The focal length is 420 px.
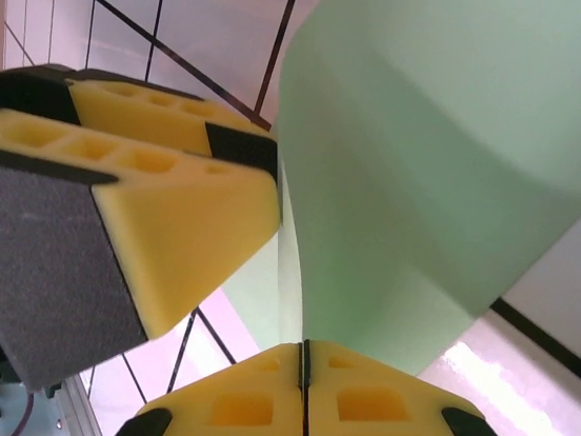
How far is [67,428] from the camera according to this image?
0.398m

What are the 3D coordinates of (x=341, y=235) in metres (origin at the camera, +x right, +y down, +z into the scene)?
(0.016, 0.006, 0.133)

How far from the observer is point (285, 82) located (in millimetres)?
147

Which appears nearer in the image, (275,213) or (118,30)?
(275,213)

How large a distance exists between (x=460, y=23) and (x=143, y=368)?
253 mm

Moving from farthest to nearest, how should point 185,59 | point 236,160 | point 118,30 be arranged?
point 118,30 → point 185,59 → point 236,160

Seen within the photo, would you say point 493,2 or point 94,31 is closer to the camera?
point 493,2

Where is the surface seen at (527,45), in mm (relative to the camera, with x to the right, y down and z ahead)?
(53, -38, 90)

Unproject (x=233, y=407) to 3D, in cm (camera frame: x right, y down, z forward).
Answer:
(-1.0, 3.3, 7.2)

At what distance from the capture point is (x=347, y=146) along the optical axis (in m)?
0.129

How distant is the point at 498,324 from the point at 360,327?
0.043 meters

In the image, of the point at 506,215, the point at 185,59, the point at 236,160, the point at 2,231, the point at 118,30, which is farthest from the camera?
the point at 118,30

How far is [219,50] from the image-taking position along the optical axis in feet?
0.578

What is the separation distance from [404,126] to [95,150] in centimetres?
7.8

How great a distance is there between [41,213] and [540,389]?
0.364ft

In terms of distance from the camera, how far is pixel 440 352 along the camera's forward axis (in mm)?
111

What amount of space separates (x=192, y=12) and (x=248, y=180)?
13.5cm

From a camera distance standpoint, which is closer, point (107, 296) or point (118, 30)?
point (107, 296)

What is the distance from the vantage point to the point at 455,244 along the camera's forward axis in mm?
106

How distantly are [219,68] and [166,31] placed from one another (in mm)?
55

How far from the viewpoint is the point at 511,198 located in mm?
95

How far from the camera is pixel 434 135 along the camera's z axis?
0.354 feet

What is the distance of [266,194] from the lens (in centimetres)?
9.8
